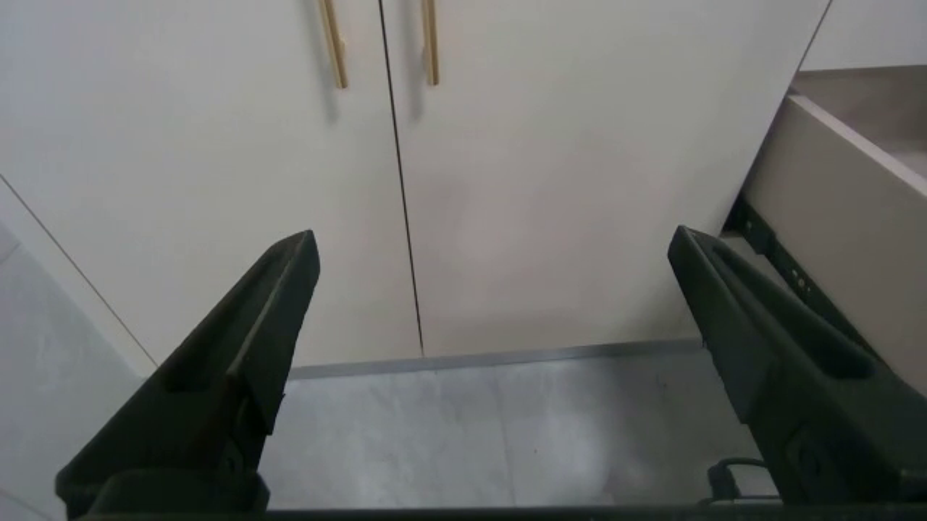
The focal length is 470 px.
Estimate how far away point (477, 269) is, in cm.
64.4
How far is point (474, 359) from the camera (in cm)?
89.2
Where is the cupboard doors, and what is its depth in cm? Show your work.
Location: (580, 174)
Edge pixels: (404, 177), (743, 177)
Size in the image = 743 - 404 = 339 px
Physical size ≈ 40.8 cm
Depth = focal length * physical size / size in the image = 470 * 40.8 / 339 = 56.6 cm
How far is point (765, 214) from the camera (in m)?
0.576
